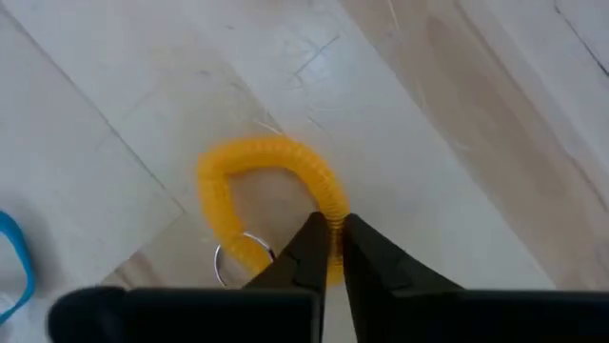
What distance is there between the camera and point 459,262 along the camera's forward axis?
0.375ft

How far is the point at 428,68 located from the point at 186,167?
9.0cm

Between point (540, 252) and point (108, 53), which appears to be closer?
point (108, 53)

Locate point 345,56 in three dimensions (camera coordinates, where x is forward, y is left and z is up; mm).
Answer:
(105, -14, 40)

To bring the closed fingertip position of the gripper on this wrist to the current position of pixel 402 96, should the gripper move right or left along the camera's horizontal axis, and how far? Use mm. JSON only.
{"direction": "right", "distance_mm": 24}

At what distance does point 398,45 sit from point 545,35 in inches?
2.23

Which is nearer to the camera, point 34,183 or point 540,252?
point 34,183

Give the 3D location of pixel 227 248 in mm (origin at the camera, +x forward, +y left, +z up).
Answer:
(104, 26, -25)

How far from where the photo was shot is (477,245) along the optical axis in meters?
0.115

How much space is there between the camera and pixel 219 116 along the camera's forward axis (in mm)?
102

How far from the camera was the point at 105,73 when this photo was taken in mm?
98

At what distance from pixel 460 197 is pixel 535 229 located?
0.033 metres

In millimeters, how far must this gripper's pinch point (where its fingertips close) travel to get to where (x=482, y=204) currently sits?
56

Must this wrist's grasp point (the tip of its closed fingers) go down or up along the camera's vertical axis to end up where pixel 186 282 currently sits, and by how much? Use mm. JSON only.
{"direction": "down", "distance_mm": 18}

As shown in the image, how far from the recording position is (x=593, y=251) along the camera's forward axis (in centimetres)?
12.0

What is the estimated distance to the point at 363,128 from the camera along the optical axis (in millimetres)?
107

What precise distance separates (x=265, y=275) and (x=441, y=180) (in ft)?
0.251

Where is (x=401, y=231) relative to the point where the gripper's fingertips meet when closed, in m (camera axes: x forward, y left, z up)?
(0.002, -0.024, -0.002)

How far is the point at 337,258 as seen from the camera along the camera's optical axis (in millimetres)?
107

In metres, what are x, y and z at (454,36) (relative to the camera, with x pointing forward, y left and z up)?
(0.109, -0.053, 0.049)

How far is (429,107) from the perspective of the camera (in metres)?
0.110

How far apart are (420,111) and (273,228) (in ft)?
0.215

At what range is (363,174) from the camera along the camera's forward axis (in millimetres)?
108

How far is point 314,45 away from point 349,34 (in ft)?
0.042
